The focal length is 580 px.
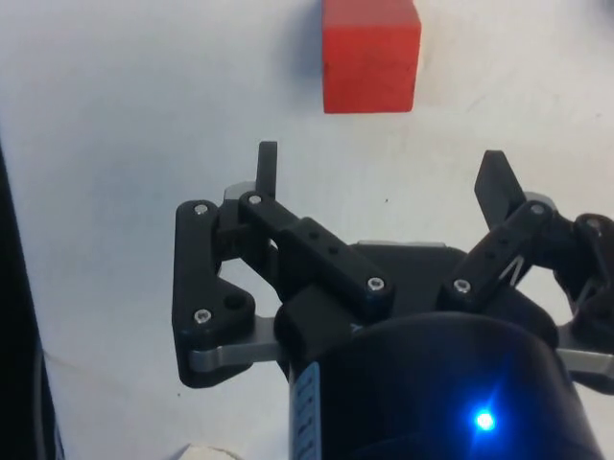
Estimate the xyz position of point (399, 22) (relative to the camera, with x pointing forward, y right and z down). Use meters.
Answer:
(0.293, 0.045, -0.109)

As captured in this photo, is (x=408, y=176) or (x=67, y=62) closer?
(x=67, y=62)

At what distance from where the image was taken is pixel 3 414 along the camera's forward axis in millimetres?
573

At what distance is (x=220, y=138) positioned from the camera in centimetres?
39.2

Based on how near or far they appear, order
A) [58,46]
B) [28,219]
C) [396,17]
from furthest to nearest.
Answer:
1. [28,219]
2. [58,46]
3. [396,17]

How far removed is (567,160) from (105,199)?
32.7cm

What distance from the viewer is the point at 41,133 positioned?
389 mm

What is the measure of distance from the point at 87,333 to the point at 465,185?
345 millimetres

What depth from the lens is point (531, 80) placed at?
1.202ft

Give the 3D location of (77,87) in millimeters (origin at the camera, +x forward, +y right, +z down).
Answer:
(369, -145, -96)

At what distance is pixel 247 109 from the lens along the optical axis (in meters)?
0.378

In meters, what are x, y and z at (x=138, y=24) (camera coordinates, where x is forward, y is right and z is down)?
(0.344, -0.099, -0.126)

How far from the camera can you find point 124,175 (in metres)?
0.411

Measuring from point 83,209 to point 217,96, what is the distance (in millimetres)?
139

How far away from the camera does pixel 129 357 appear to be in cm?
54.1

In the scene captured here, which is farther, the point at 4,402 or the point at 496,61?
the point at 4,402

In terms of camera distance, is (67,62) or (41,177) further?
(41,177)

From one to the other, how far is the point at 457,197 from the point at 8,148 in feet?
1.026

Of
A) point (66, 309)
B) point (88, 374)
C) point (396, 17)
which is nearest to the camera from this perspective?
point (396, 17)

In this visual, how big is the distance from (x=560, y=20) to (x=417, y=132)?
10.4 centimetres

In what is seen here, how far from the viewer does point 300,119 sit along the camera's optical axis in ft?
1.255

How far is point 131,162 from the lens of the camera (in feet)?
1.325

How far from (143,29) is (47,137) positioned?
4.15 inches
